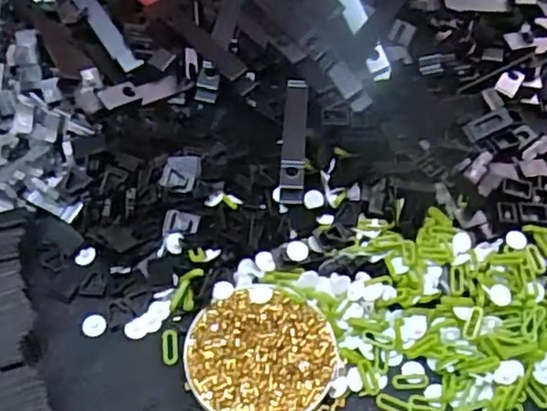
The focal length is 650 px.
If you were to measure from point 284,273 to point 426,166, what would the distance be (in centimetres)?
11.5

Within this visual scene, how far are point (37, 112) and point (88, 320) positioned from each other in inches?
5.28

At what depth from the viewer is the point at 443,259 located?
36.1 centimetres

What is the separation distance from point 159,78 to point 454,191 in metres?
0.21

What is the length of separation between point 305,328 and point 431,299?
2.72 inches

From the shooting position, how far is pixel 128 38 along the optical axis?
43.6 centimetres

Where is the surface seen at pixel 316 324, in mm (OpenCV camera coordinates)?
(23, 63, 339)

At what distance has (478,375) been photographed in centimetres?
32.7

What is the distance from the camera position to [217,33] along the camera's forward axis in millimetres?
447

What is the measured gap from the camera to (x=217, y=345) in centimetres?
33.0

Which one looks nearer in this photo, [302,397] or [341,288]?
[302,397]

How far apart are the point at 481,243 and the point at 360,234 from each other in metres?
0.07

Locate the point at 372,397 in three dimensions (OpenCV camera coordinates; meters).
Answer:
(0.051, 0.098, 0.328)

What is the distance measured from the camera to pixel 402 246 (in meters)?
0.36

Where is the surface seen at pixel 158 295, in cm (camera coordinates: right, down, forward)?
(-6.3, 4.9, 35.6)

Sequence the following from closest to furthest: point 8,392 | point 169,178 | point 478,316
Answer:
point 8,392, point 478,316, point 169,178

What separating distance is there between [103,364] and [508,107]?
0.30 m

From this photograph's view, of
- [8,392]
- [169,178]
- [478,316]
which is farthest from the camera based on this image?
[169,178]

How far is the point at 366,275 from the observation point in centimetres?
35.2

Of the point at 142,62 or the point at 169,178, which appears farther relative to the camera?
the point at 142,62

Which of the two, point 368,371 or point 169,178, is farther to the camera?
point 169,178

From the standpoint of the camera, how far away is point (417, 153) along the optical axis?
39.9 centimetres

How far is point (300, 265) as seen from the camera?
358 mm
